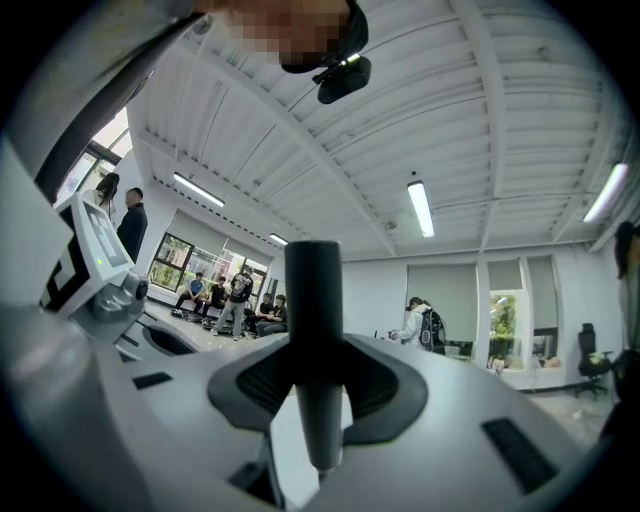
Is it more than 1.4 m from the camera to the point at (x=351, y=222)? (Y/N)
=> Y
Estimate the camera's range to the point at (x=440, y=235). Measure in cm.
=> roughly 255.2 cm
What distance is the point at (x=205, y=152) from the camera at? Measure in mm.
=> roughly 1843 mm
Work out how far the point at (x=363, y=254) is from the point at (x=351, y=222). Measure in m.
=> roughly 1.340 m
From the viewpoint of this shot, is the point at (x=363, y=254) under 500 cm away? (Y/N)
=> Y
